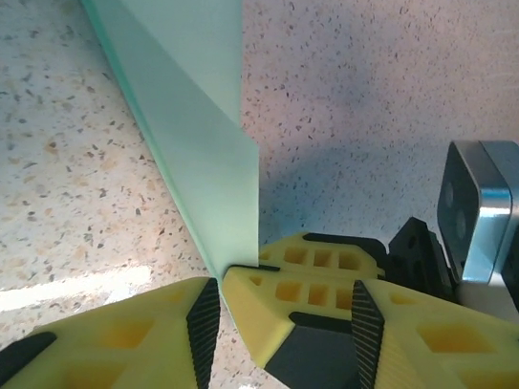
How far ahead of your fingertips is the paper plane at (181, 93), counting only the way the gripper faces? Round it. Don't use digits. Three inches.
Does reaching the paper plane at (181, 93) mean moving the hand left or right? Left.
